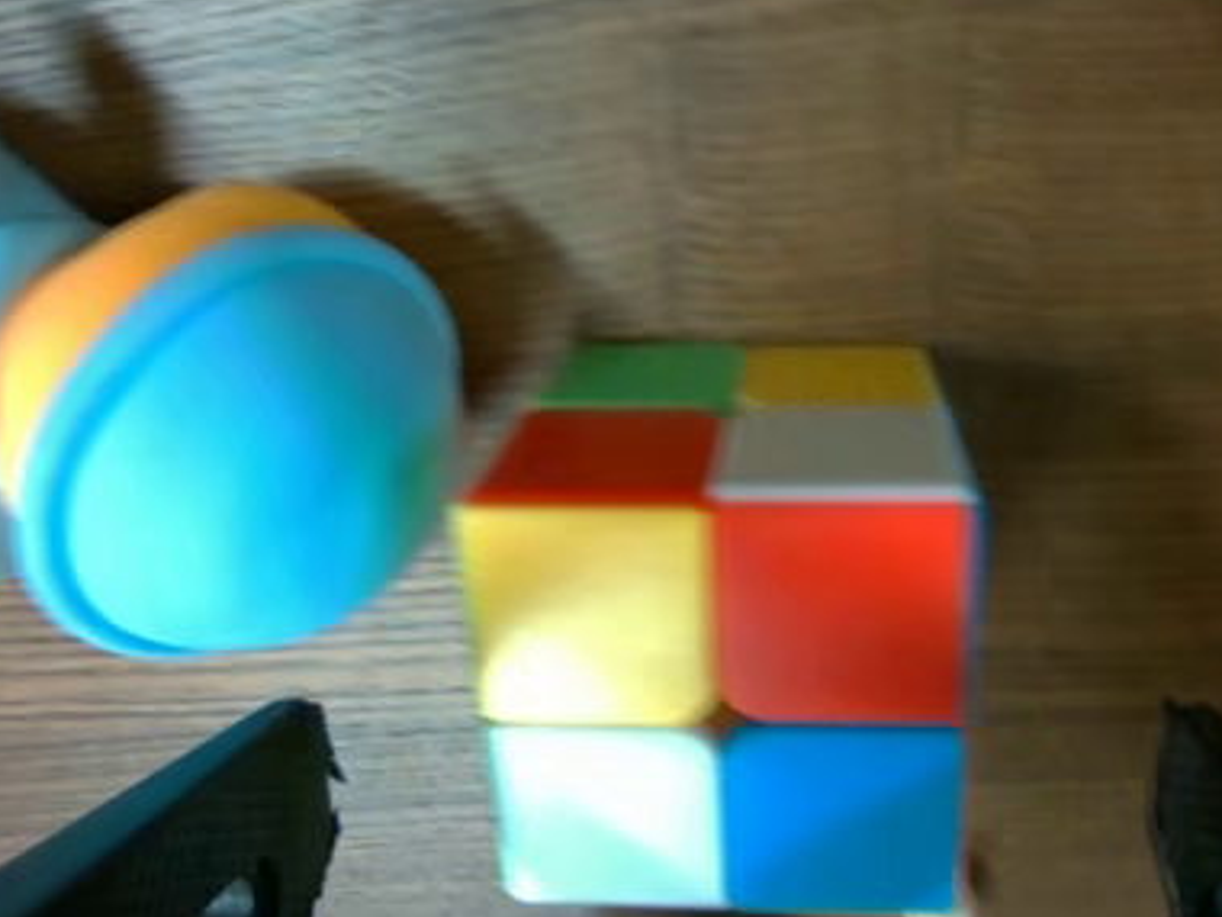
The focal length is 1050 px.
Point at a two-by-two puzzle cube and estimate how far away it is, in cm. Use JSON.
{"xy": [721, 522], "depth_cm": 9.7}
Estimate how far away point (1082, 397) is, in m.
0.142
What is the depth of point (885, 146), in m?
0.133
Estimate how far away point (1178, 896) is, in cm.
9.0
